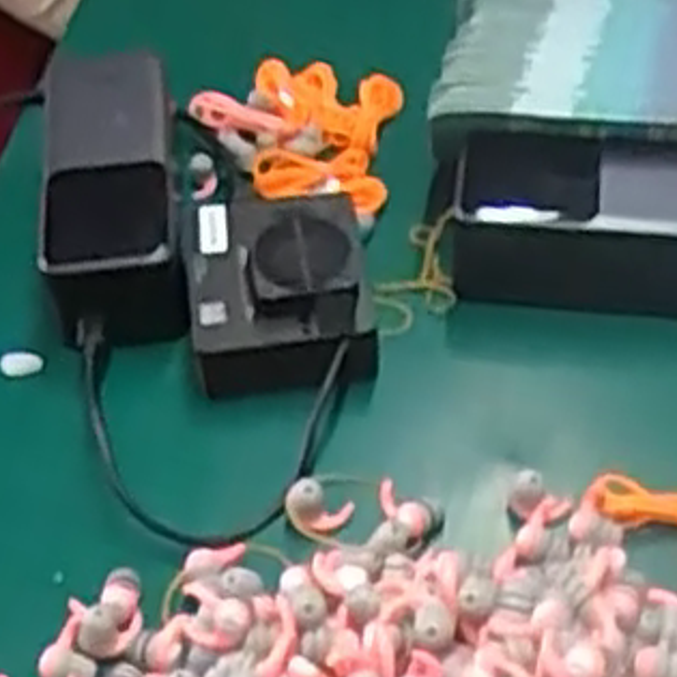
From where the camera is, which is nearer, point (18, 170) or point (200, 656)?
point (200, 656)

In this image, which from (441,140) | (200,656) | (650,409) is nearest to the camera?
(200,656)

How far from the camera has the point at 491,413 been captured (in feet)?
1.837

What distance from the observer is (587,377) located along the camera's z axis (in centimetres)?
56.0

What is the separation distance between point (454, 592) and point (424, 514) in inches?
2.13

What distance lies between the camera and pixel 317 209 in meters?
0.579

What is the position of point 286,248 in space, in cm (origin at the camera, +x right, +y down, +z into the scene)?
(-2.0, -3.5, 55.0)

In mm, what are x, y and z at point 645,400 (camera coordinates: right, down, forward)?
(120, 24, 548)

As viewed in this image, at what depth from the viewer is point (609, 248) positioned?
557 mm

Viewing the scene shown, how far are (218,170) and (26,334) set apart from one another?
0.120 m

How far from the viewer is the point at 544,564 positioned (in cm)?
49.3

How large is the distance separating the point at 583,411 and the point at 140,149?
0.211 metres

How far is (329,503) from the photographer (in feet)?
1.735

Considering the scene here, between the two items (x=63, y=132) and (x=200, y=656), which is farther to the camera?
(x=63, y=132)

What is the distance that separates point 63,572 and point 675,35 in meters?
0.326

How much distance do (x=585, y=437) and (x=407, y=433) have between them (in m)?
0.070

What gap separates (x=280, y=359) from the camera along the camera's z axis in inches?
21.64

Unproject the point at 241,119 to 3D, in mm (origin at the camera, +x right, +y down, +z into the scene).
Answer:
(-45, -102, 656)

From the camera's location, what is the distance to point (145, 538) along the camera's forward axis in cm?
51.6

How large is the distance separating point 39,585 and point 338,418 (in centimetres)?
13.4

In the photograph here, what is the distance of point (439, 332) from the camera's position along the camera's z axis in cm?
58.9

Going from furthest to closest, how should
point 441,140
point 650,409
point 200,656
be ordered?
point 441,140
point 650,409
point 200,656

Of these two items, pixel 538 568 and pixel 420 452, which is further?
pixel 420 452
